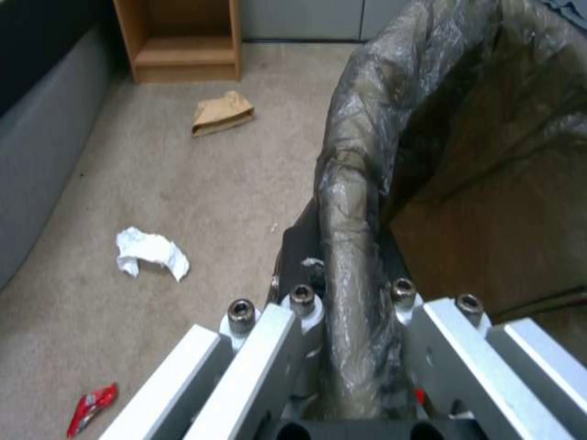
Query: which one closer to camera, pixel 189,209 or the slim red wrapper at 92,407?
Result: The slim red wrapper at 92,407, it seems.
